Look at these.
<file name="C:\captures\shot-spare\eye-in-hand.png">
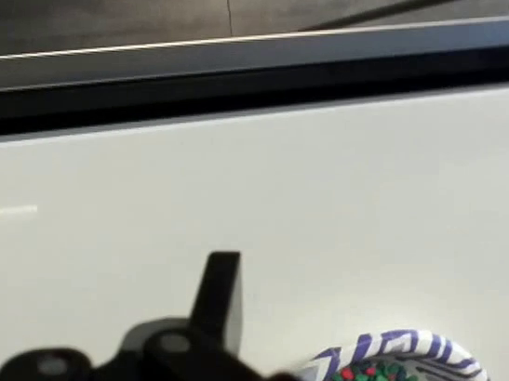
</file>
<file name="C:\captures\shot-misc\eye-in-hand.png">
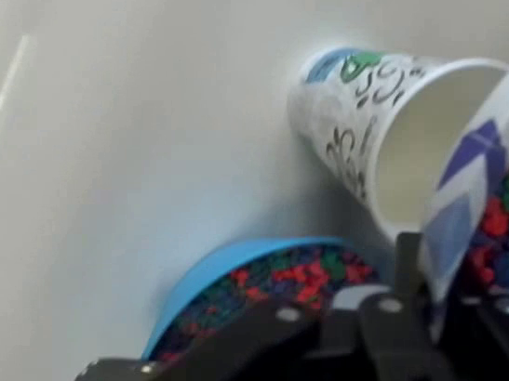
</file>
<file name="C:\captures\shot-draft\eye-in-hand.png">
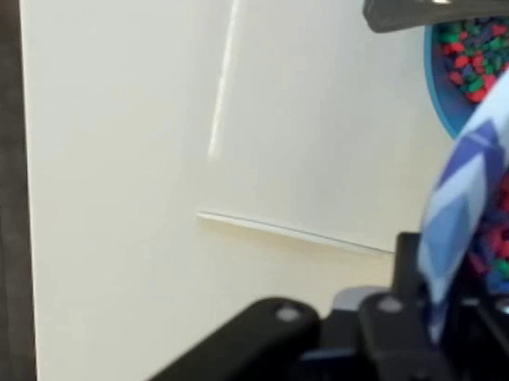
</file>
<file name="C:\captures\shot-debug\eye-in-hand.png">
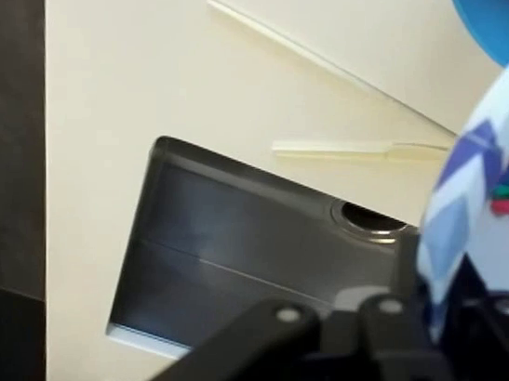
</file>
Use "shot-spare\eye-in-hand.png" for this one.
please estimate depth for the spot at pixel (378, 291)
15.4 inches, roughly.

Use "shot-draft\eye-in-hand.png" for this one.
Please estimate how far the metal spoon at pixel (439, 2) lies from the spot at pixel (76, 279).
About 11.4 inches apart.

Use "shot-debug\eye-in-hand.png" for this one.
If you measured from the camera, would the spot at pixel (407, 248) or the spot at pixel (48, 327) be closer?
The spot at pixel (407, 248).

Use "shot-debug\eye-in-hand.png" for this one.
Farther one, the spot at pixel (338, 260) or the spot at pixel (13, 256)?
I'd go with the spot at pixel (13, 256).

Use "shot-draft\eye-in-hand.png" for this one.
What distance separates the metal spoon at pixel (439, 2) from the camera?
Estimated at 10.3 inches.

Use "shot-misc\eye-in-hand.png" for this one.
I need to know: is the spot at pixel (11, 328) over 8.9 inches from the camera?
yep

